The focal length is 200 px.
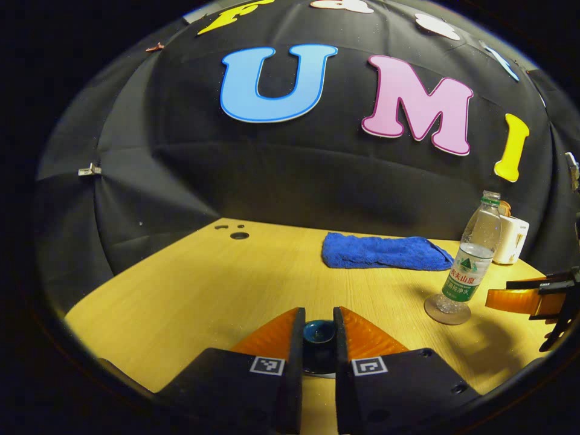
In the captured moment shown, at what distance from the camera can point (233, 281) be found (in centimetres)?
32.4

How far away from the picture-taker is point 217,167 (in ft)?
1.781

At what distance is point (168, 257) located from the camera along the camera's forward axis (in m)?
0.388

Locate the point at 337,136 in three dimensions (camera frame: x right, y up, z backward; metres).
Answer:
(0.114, 0.234, -0.440)

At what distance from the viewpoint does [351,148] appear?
1.466 ft

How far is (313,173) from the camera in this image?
50.3cm

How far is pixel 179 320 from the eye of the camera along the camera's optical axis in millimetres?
204

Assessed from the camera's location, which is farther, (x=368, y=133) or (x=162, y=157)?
(x=162, y=157)

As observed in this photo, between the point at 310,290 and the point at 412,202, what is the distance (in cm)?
40.9

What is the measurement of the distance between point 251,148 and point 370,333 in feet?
1.733

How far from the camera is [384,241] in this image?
1.476ft

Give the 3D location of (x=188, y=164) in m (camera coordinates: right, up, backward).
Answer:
(-0.339, 0.196, -0.553)

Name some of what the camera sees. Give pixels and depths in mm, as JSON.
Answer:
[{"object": "dark blue teacup lid", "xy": [318, 332], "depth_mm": 112}, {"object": "wooden table", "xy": [200, 290], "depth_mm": 286}, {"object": "bottle", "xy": [469, 266], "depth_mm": 165}]

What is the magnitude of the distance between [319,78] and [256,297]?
22.22 inches

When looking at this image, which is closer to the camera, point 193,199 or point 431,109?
point 431,109

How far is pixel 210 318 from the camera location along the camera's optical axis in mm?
222

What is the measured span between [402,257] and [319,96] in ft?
1.601

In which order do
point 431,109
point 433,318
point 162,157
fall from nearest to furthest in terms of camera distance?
point 433,318, point 431,109, point 162,157
